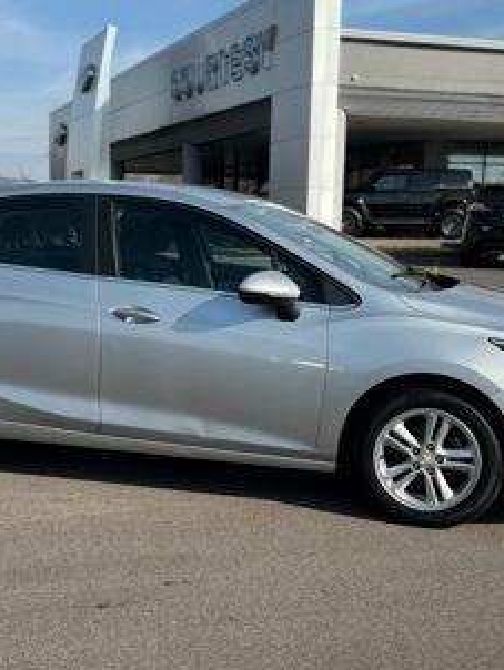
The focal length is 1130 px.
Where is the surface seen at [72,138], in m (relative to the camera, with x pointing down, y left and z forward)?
(-7.22, 6.61, 41.57)

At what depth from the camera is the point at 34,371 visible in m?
5.95

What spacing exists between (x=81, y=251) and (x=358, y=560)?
89.5 inches

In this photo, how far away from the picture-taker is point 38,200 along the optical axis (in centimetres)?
625

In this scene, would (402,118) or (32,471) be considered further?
(402,118)

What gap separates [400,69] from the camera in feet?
93.9

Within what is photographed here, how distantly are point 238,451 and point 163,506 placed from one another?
47cm

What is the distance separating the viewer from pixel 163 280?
5.86 meters

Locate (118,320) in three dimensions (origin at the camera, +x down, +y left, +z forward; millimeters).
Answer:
(-74, 683, 5789)

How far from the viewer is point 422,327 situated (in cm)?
544

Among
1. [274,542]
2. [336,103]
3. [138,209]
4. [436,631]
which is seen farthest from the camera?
[336,103]

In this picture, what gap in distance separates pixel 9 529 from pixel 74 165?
3803cm

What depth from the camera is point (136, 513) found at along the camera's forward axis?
5.50 meters

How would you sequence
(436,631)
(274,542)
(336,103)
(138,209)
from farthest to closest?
(336,103) → (138,209) → (274,542) → (436,631)

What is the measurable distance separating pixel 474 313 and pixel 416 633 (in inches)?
76.4

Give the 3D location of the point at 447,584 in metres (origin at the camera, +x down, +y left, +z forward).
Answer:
(1.03, -0.80, 4.68)

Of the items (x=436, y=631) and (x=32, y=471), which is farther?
(x=32, y=471)

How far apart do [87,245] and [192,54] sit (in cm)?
3060

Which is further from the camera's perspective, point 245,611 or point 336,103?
point 336,103

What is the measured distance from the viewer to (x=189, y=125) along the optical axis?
38.8 m

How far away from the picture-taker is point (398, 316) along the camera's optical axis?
5.51 metres

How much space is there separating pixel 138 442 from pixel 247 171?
46041 mm

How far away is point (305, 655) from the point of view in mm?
3915
